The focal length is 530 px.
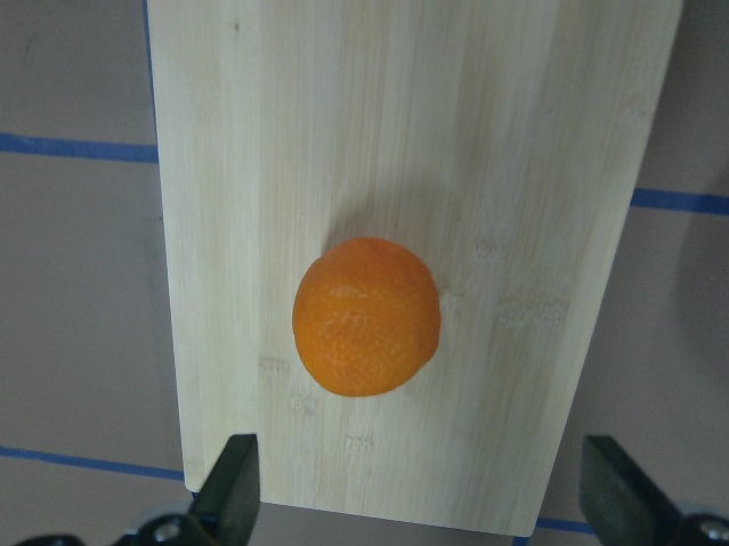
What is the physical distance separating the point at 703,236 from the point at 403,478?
0.750ft

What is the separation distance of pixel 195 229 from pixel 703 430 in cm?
32.6

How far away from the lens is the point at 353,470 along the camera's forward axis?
35.1 centimetres

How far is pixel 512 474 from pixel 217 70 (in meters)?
0.294

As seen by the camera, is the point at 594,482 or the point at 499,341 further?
the point at 499,341

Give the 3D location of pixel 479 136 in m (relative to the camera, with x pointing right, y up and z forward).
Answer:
(0.056, 0.066, 0.256)

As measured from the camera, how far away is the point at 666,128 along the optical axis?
253mm

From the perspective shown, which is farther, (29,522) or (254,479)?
(29,522)

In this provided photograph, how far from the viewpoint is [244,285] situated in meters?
0.303

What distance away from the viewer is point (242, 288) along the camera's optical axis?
304mm

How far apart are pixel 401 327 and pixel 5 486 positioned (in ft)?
1.253

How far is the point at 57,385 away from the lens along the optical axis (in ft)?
1.195

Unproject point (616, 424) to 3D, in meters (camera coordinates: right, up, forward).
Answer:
(0.156, -0.094, 0.327)

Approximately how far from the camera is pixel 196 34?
25.1cm

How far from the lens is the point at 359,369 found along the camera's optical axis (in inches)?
9.27

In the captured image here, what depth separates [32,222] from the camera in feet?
1.026

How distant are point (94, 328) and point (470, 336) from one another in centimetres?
23.7

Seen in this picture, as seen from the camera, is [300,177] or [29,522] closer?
[300,177]

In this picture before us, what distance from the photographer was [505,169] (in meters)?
0.261

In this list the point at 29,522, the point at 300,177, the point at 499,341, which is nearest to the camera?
the point at 300,177

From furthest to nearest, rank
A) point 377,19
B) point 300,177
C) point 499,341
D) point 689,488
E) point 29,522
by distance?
point 29,522 → point 689,488 → point 499,341 → point 300,177 → point 377,19

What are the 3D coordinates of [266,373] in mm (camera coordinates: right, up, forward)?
(-61, -62, 327)

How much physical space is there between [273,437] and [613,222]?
0.793 feet
